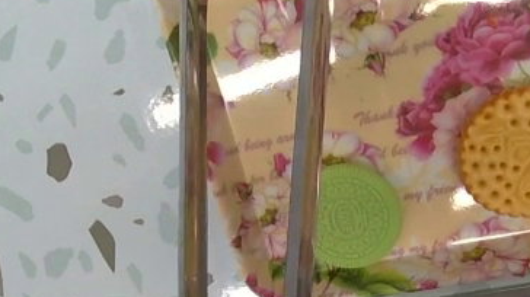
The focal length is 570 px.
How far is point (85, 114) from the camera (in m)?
0.260
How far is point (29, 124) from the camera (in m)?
0.269
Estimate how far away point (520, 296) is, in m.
0.210
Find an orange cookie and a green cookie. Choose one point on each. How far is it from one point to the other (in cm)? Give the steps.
Orange cookie: at (527, 150), depth ≈ 20.2 cm
Green cookie: at (357, 216), depth ≈ 23.1 cm
Difference in the image plane ≈ 6.1 cm
Depth difference = 23.1 − 20.2 = 2.9 cm
Total distance = √(difference in the image plane² + depth difference²) = √(6.1² + 2.9²) = 6.8 cm
